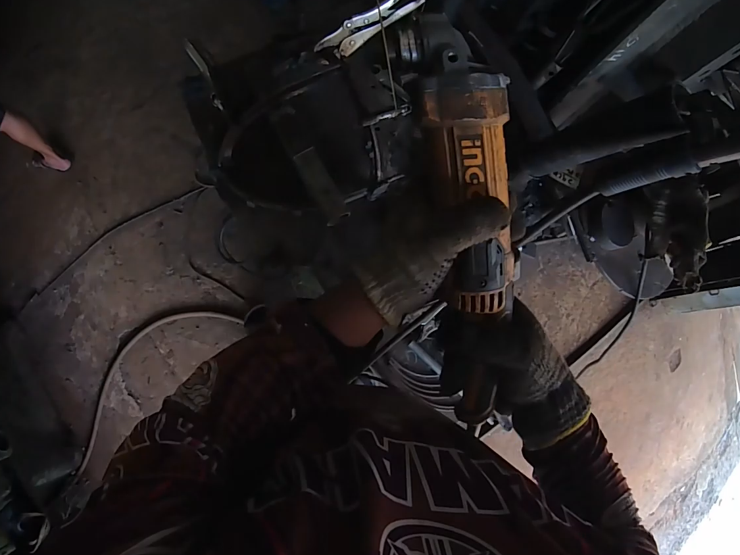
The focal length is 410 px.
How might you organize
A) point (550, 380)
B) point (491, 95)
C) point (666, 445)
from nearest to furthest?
point (491, 95) < point (550, 380) < point (666, 445)

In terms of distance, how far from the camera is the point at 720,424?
1.86 m

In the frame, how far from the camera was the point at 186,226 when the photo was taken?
4.598 ft

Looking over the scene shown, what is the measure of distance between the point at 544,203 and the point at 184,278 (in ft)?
3.96

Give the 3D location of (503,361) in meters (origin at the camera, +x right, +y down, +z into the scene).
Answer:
(0.114, 0.069, 0.324)

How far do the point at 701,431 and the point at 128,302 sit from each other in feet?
10.29

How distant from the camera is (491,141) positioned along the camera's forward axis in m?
0.28

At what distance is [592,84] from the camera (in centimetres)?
56.2

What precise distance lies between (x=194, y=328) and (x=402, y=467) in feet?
4.08

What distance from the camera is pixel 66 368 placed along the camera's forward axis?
1.26 meters

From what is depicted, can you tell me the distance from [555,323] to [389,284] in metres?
1.36

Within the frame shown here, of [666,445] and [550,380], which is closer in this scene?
[550,380]

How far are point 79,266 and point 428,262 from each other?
1.60m

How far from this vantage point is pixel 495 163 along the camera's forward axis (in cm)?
28.2

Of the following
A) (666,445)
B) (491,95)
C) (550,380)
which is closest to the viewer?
(491,95)

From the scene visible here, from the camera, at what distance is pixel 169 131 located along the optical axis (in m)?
1.55

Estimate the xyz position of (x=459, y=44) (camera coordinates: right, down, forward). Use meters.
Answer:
(0.065, -0.172, 0.255)

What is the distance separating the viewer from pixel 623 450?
1.57 meters

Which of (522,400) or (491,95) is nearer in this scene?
(491,95)

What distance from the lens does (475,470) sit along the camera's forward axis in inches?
11.39

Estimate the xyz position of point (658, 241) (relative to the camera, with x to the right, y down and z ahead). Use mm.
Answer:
(410, -65, 470)

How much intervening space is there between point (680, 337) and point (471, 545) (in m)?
2.07
